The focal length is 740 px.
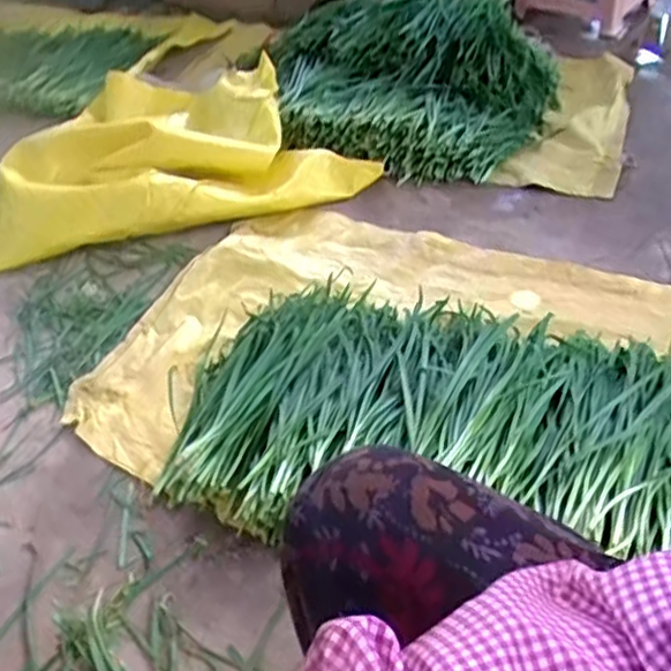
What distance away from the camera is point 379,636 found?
28.7 centimetres

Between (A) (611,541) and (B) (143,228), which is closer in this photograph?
(A) (611,541)

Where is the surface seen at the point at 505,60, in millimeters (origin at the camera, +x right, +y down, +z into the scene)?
(314, -508, 1375)

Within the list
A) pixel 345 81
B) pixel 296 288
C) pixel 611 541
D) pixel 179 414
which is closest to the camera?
pixel 611 541

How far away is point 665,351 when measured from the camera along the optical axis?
3.186ft

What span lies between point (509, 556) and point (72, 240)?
982 mm

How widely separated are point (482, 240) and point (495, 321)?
0.781 ft

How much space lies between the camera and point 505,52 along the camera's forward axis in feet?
4.533

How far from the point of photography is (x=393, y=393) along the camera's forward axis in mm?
818

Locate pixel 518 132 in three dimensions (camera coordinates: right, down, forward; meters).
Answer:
(0.331, -0.369, 1.347)

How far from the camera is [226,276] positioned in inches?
44.27

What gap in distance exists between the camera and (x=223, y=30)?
5.766ft

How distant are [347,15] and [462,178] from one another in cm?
42.6

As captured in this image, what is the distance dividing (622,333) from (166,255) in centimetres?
69.9

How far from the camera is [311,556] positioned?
15.57 inches

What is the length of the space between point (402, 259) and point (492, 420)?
1.435 ft

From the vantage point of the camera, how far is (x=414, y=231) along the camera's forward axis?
3.955 ft

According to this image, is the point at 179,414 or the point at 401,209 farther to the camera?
the point at 401,209

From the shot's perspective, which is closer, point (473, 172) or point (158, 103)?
point (473, 172)

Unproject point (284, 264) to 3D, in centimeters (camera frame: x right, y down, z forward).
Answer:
(-7.9, -10.9, 115.2)

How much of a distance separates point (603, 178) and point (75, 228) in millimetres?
887

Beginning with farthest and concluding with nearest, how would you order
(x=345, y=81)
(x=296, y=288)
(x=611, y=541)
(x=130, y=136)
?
(x=345, y=81)
(x=130, y=136)
(x=296, y=288)
(x=611, y=541)

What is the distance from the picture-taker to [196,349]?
102.1 centimetres
